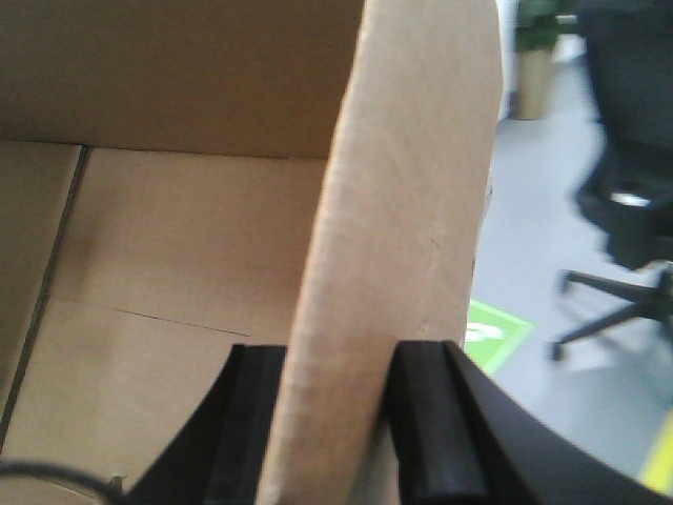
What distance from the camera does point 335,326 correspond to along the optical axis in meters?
0.079

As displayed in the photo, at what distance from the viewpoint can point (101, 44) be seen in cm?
24.5

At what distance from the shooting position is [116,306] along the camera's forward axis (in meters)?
0.379

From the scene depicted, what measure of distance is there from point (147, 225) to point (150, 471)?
0.335 m

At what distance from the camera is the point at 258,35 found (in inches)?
8.05

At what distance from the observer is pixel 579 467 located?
0.067 metres

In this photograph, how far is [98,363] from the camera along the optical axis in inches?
14.55

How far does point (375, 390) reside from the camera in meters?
0.095

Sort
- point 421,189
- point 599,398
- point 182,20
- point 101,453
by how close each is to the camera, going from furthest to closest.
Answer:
point 599,398, point 101,453, point 182,20, point 421,189

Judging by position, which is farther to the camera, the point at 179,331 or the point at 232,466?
the point at 179,331

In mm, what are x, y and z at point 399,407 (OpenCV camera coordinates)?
(11, 31, 94)

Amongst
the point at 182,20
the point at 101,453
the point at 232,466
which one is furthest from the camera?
the point at 101,453

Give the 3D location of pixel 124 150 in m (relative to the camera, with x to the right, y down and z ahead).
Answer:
(-0.164, -0.065, 0.407)

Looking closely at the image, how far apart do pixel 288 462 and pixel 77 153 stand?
1.341 feet

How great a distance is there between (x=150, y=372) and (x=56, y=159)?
0.631 ft

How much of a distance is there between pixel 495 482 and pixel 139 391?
326 millimetres

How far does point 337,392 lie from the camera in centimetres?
7.9

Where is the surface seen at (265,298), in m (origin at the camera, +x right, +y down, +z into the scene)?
(-0.046, 0.041, 0.338)

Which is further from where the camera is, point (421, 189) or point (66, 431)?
point (66, 431)

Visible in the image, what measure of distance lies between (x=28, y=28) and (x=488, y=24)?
0.201 metres

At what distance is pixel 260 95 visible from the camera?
0.867 feet

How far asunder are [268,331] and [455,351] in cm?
24.2
